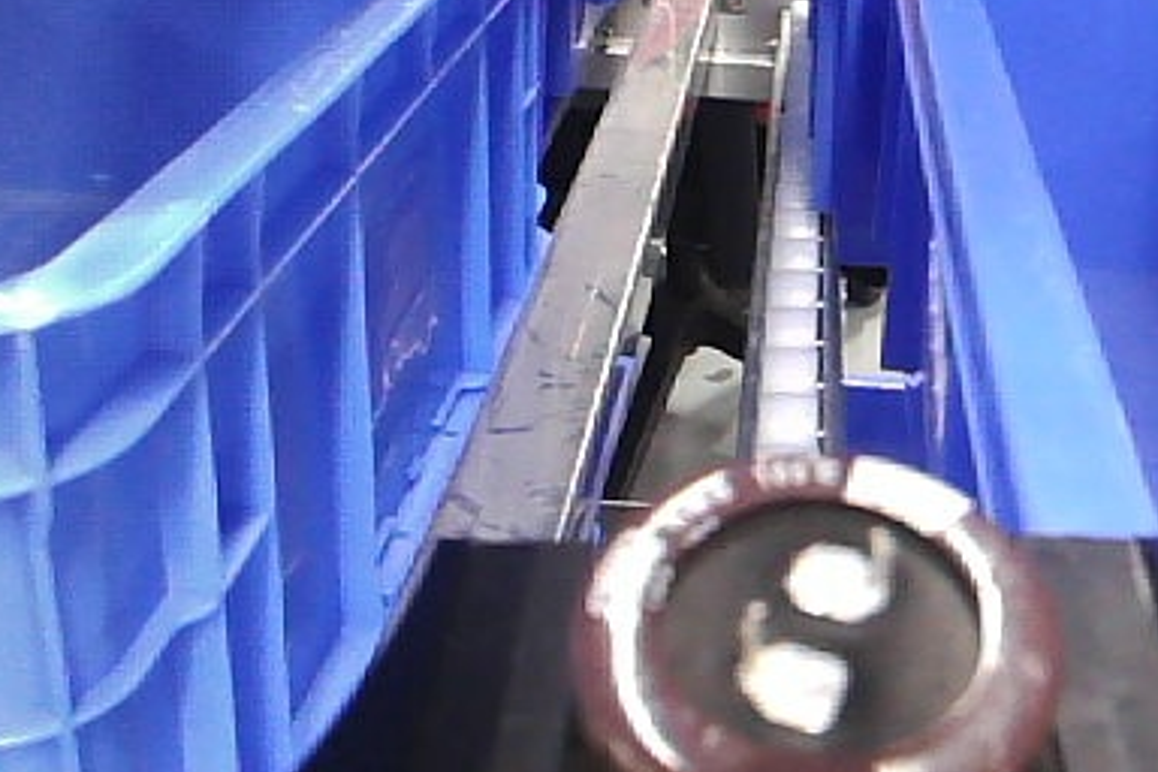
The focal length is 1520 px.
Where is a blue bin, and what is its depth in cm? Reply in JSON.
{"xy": [185, 107], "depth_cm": 61.8}
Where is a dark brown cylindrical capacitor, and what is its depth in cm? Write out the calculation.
Pixel: (815, 652)
Endpoints: (586, 735), (1044, 735)
Apparent span = 1044 - 586 = 458 px
Real span ≈ 2.5 cm
Depth = focal length × real span / apparent span = 1520 × 2.5 / 458 = 8.3 cm
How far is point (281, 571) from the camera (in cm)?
31.6
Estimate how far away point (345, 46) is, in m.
0.329
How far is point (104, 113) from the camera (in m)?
0.616
